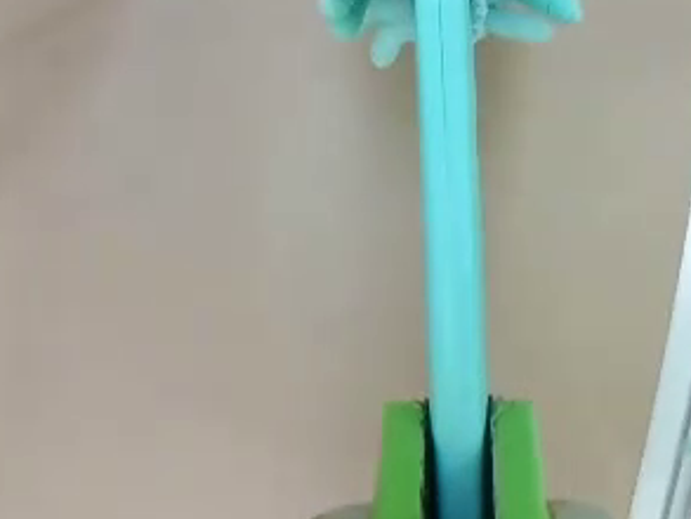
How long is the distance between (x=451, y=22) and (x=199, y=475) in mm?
348

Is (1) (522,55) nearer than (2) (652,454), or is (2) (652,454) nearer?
(1) (522,55)

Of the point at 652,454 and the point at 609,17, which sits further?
the point at 652,454

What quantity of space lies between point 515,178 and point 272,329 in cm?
14.1

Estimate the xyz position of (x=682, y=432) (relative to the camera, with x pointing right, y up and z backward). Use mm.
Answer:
(231, -123, -555)

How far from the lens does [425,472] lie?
0.430 feet

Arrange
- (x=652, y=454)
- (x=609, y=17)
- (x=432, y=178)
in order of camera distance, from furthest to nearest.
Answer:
(x=652, y=454)
(x=609, y=17)
(x=432, y=178)

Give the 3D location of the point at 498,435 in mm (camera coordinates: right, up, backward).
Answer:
(24, -28, -132)

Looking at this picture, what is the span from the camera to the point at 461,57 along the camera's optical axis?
13.8 cm

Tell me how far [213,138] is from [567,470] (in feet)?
0.807

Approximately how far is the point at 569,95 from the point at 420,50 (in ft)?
0.941

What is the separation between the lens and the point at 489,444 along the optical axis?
0.443ft

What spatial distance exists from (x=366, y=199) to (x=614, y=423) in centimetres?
17.0

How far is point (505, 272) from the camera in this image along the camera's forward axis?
41.6cm

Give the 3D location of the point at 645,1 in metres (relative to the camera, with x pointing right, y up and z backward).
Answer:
(0.149, 0.129, -0.398)

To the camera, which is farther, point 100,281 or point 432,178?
point 100,281

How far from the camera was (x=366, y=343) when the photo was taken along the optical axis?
0.424 meters

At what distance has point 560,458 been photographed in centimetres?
42.3

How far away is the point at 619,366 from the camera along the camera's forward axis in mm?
417

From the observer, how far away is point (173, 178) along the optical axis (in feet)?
1.385

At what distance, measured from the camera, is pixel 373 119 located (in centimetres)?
41.3

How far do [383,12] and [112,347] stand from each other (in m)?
0.320

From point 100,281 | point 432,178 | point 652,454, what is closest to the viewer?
point 432,178
